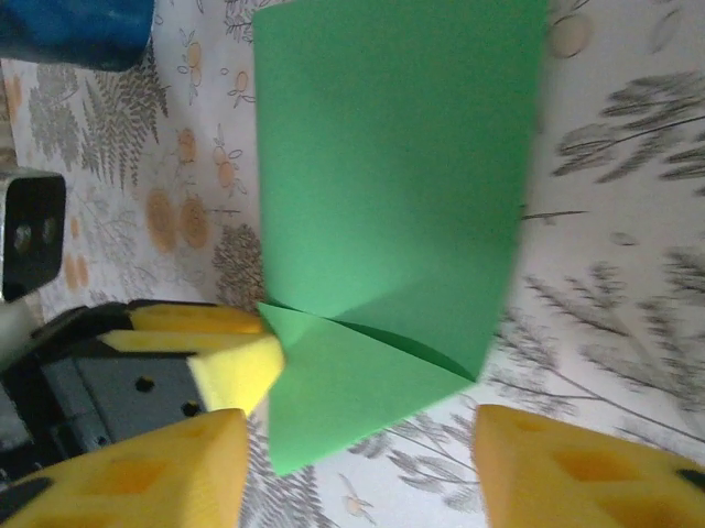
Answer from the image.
Is point column 194, row 482 or point column 621, row 413 the nearer one? -> point column 194, row 482
Please estimate how far point column 312, row 268 lies from point column 367, row 367. Measure in mm. -> roughly 43 mm
What's the distance from my viewpoint to point column 42, row 164? Measure in mm. -> roughly 416 mm
depth of point column 419, row 284
Measure in mm. -> roughly 136 mm
Given point column 505, row 189 and point column 312, row 268, return the one closer to the camera. -> point column 505, row 189
How far off is point column 367, row 367 from whoever took this picture? Measure in mm. -> roughly 153 mm
